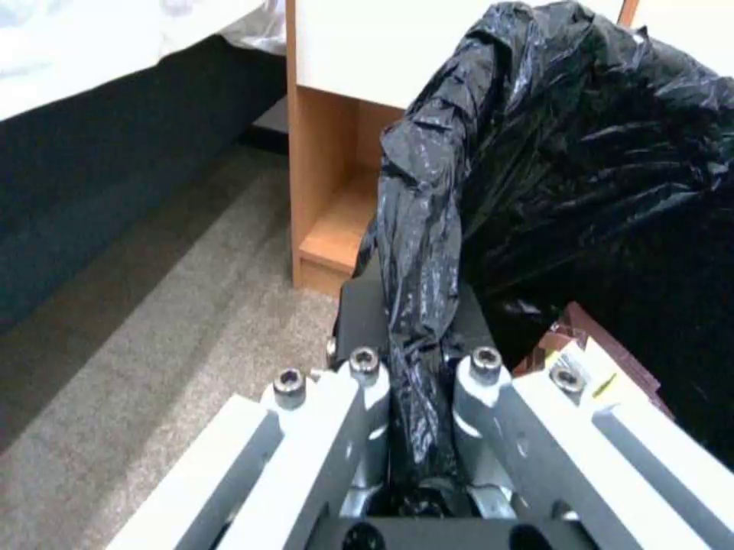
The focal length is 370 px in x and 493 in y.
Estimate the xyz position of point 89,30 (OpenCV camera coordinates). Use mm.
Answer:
(-194, -129, 258)

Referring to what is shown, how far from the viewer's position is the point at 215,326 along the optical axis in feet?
2.01

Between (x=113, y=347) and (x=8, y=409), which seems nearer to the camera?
(x=8, y=409)

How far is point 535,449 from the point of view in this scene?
0.242 ft

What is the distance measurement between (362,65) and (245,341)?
36.0 centimetres

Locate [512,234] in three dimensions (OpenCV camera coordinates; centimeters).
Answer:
(7.6, -1.6, 19.4)

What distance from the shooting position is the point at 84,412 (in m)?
0.49

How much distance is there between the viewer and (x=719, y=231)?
17.8cm

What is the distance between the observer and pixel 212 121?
0.54 m

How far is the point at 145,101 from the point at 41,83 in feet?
0.59

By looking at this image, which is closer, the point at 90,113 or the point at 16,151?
the point at 16,151

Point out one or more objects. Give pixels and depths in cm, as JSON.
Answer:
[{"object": "black bag", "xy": [429, 252], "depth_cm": 10.9}]

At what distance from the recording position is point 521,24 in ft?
0.47

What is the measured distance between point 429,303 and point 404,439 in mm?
28

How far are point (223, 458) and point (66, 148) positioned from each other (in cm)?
37.7

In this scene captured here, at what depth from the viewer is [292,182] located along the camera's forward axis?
0.59 meters

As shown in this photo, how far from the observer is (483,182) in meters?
0.16

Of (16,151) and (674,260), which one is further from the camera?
(16,151)
